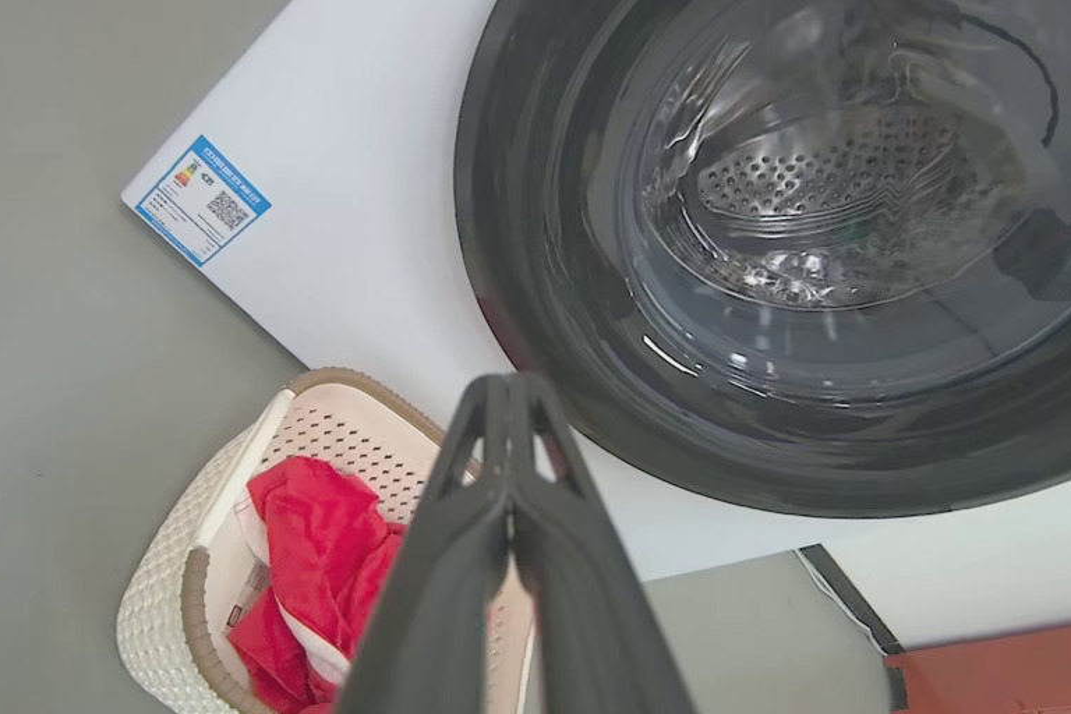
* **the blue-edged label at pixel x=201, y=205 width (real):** 6.7 cm
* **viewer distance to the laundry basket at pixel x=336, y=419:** 51.9 cm
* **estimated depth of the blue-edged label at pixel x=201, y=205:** 52.9 cm
